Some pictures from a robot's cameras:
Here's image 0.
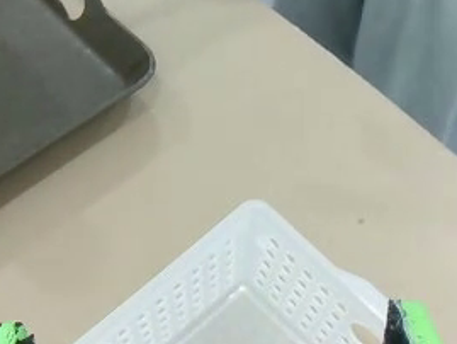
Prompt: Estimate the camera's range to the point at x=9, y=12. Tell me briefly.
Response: About 48.0 cm.

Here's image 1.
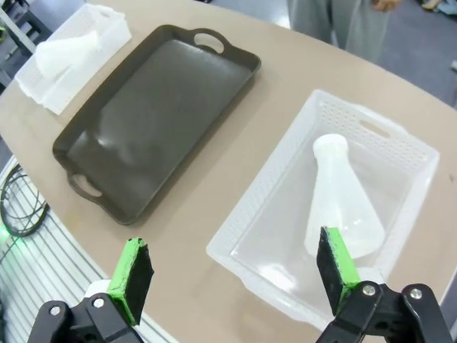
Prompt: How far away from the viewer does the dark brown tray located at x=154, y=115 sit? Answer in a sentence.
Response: Its depth is about 56.0 cm.

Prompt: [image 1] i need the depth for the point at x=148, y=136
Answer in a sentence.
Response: Its depth is about 54.3 cm.

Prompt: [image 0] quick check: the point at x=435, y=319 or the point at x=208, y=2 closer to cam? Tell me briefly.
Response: The point at x=435, y=319, by the look of it.

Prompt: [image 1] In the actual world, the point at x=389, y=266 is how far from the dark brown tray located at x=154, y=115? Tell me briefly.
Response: 47.2 cm or so.

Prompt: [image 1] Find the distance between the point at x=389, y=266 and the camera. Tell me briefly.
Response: About 31.2 cm.

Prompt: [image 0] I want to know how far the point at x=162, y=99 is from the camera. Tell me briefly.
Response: About 44.1 cm.

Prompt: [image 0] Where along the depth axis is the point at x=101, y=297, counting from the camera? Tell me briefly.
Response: Maybe 35.8 cm.

